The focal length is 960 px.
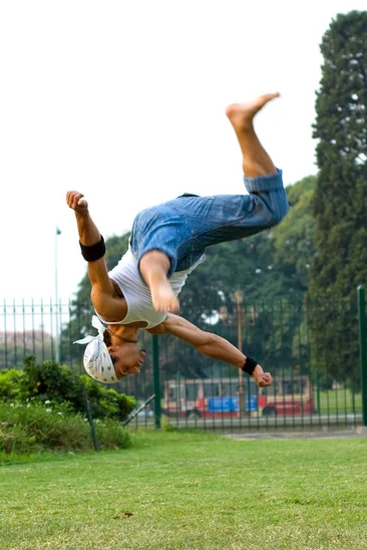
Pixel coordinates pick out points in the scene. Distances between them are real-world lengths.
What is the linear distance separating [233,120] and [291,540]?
8.01ft

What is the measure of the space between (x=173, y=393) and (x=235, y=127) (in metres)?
20.8

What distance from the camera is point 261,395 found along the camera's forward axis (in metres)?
27.1

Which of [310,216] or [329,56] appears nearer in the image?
[329,56]

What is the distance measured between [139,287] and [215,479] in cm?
285

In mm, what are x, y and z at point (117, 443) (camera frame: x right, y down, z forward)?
(-857, 2190, 12485)

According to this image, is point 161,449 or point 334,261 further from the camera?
point 334,261

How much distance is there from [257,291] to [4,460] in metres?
37.8

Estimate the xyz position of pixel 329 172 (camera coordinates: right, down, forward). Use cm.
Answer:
(514, -362, 3383)

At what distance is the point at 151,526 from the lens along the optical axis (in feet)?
19.4

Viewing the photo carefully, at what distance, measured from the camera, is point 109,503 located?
6.92 meters

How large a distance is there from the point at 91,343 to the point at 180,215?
3.65ft

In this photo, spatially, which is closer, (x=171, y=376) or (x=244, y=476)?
(x=244, y=476)

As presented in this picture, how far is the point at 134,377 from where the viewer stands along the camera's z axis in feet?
68.6

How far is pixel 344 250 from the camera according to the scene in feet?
110

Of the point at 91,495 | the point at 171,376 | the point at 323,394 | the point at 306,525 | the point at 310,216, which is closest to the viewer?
the point at 306,525

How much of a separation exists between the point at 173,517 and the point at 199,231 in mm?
1860

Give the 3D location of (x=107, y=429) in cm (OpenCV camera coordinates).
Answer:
(-99, 201, 1251)

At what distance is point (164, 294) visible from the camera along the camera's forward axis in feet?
16.9

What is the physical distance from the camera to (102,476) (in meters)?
8.81

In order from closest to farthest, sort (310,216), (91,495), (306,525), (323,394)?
(306,525), (91,495), (323,394), (310,216)

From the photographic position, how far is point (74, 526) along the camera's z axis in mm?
6008

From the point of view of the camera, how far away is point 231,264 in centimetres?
4773
